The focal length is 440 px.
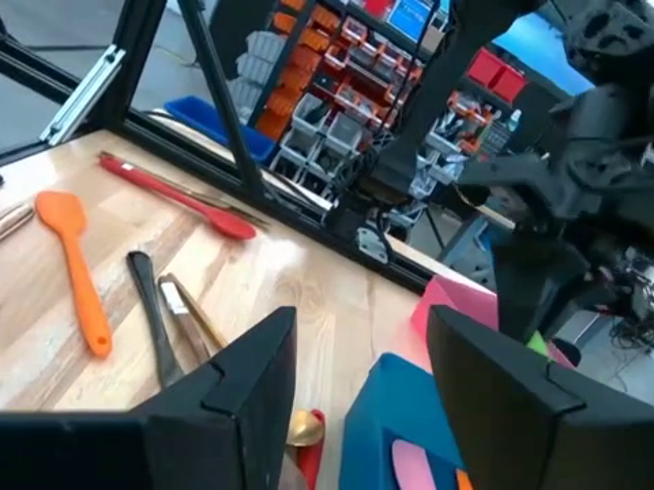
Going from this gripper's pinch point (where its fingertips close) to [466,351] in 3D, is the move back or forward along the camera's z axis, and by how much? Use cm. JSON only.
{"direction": "back", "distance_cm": 2.5}

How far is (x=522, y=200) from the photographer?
261 millimetres

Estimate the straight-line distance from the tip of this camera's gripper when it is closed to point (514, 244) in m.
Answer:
0.22

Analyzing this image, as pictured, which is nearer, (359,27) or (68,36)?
(359,27)

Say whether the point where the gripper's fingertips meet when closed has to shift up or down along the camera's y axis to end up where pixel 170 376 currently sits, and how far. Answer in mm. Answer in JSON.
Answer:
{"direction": "down", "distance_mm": 77}

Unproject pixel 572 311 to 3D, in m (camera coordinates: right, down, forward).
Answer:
(0.165, 0.044, 0.297)

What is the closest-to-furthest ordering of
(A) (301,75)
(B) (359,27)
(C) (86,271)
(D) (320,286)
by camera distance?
(C) (86,271) < (D) (320,286) < (B) (359,27) < (A) (301,75)

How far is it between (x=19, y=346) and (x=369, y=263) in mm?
462

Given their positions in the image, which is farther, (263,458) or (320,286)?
(320,286)

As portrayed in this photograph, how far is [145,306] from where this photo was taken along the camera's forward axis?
36.4cm

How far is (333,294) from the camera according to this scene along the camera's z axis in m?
0.55

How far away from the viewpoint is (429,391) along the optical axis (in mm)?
375

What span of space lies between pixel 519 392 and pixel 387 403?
0.33m

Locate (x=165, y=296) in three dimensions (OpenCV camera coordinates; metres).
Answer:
(-0.140, 0.045, 0.380)

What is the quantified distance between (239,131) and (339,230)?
20.0cm

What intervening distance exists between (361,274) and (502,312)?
347 mm

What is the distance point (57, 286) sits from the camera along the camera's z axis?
334mm

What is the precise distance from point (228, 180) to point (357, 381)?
33.2 cm

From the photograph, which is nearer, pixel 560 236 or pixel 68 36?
pixel 560 236

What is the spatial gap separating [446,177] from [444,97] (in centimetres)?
164.7

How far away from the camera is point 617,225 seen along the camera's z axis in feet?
0.91

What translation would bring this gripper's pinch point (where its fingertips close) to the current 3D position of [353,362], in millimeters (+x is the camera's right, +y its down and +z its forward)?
(19, 102, 345)

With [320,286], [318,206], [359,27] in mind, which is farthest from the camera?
[359,27]

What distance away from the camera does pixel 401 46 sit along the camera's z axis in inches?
81.95

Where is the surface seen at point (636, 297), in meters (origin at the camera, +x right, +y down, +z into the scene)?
(0.222, 0.038, 0.317)

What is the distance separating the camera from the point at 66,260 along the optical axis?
1.184ft

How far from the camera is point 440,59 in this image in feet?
1.76
